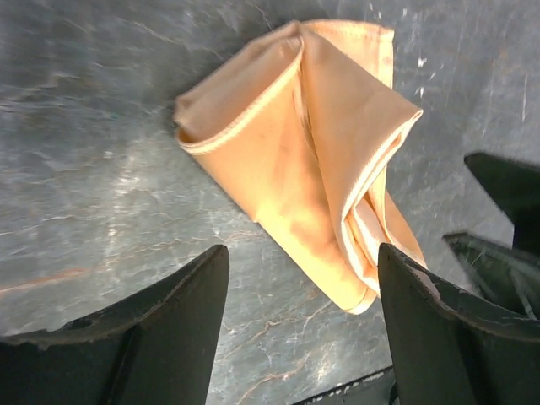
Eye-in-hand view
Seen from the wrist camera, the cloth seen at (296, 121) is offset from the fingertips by 0.003 m left.
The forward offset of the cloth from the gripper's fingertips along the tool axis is 0.088 m.
